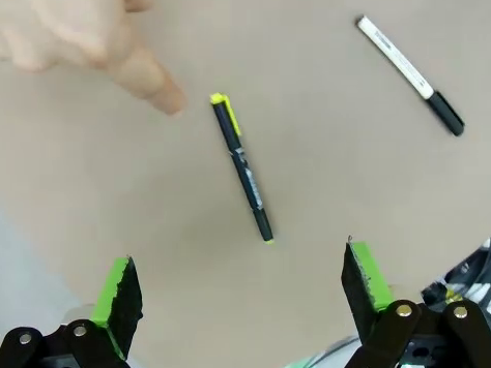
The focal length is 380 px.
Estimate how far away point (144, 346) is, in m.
0.357
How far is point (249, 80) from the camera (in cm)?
29.6
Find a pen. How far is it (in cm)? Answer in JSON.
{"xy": [224, 111], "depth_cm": 29.4}
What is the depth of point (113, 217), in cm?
32.8
